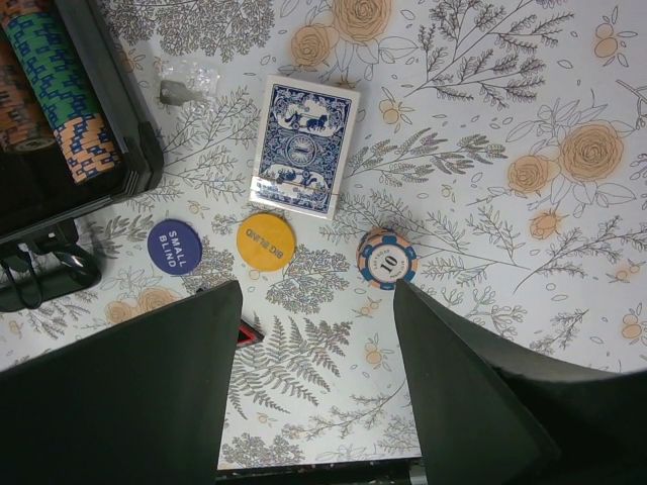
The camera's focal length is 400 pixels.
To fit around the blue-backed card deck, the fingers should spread 6 cm.
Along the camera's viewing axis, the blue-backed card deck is 27 cm out.
